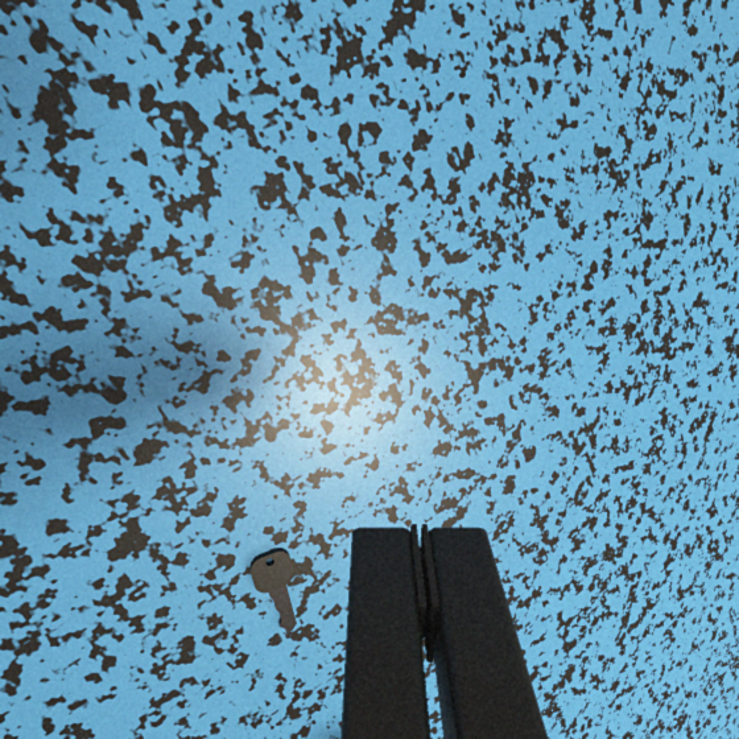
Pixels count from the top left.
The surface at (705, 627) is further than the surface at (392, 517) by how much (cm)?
13.2 centimeters.

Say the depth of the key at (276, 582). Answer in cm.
19.8 centimeters.

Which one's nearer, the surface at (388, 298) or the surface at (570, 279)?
The surface at (388, 298).

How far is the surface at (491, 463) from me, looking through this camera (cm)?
23.8 centimeters.

